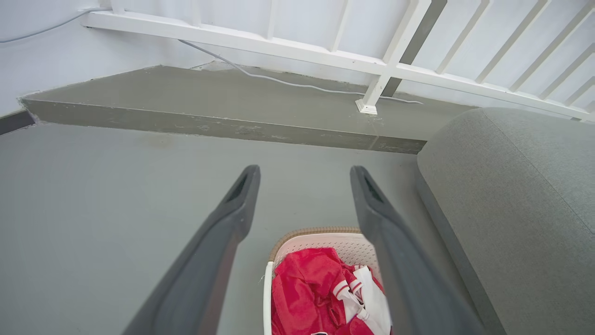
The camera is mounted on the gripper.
- Need to know the nearer one: the spot at (243, 133) or the basket near (320, 244).
[a] the basket near (320, 244)
[b] the spot at (243, 133)
- [a] the basket near (320, 244)
- Say which is more distant from the camera: the spot at (175, 93) or the spot at (339, 105).
[a] the spot at (175, 93)
[b] the spot at (339, 105)
- [b] the spot at (339, 105)
- camera to the spot at (58, 317) distance pls
[a] 0.617 m
[b] 0.114 m
[c] 0.351 m
[d] 0.200 m
- [c] 0.351 m
- What's the range from the camera to the spot at (99, 64)?
[a] 0.323 m
[b] 0.089 m
[c] 0.618 m
[d] 0.169 m
- [c] 0.618 m
- how far away is the spot at (55, 16) from the camera in this shot
[a] 0.221 m
[b] 1.041 m
[c] 0.479 m
- [c] 0.479 m
- What is the distance between the camera and the spot at (384, 165)?
[a] 0.504 m
[b] 0.769 m
[c] 1.174 m
- [b] 0.769 m
- Taking depth into account, what's the distance between the spot at (384, 165) and the basket near (320, 244)?
[a] 0.446 m
[b] 0.251 m
- [a] 0.446 m
- What is the direct line distance between the spot at (339, 105) and the spot at (243, 133)?
[a] 0.108 m
[b] 0.365 m
[c] 0.199 m
[d] 0.670 m
- [b] 0.365 m
